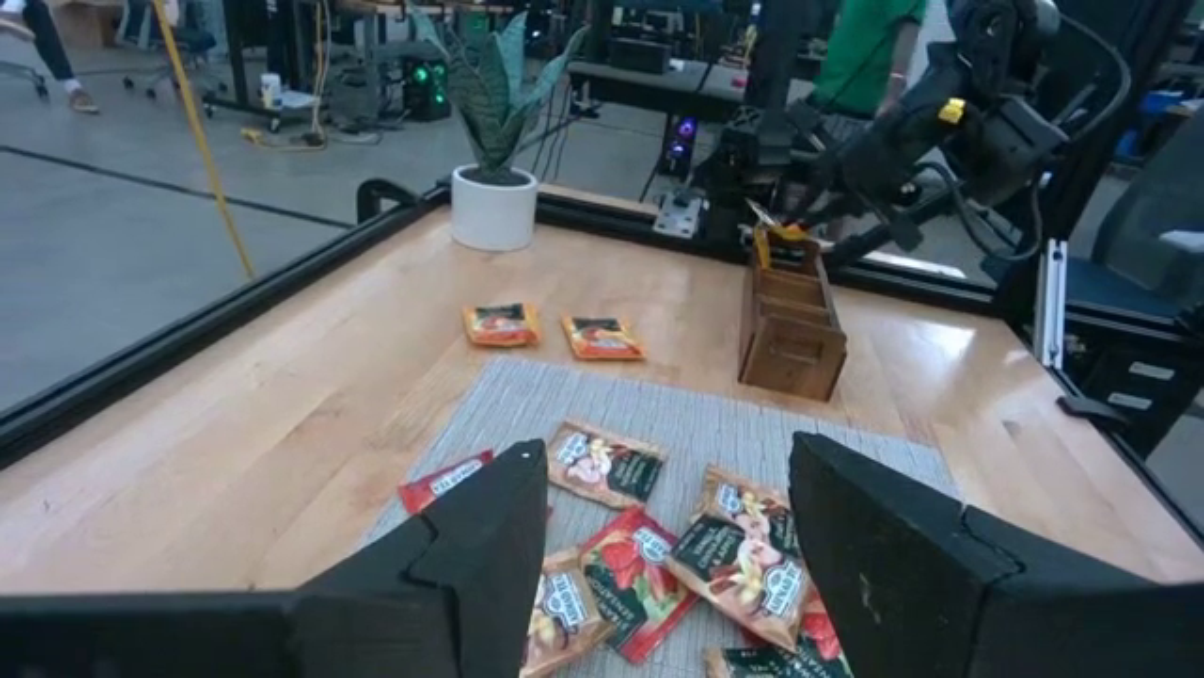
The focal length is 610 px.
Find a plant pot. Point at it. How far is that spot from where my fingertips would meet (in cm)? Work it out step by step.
Where the fingertips would meet: at (663, 452), depth ≈ 11.0 cm
Plant pot: at (491, 208), depth ≈ 65.9 cm
Ahead = object depth − fingertip depth = 65.9 − 11.0 = 54.9 cm
Right of the fingertips ≈ -13.5 cm
Down from the fingertips ≈ -16.7 cm
Total distance = √(ahead² + right² + down²) = √(54.9² + (-13.5)² + (-16.7)²) = 59.0 cm
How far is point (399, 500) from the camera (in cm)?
34.7
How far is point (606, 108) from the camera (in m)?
1.344
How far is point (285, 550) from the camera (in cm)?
30.7
